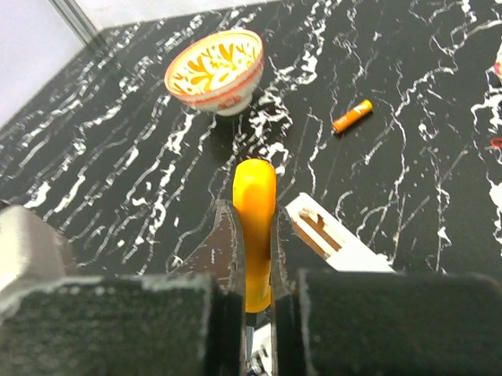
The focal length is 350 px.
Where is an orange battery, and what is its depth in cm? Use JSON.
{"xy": [364, 108], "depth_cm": 33.2}
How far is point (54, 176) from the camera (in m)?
0.445
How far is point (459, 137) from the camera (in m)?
0.287
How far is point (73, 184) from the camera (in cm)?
41.9
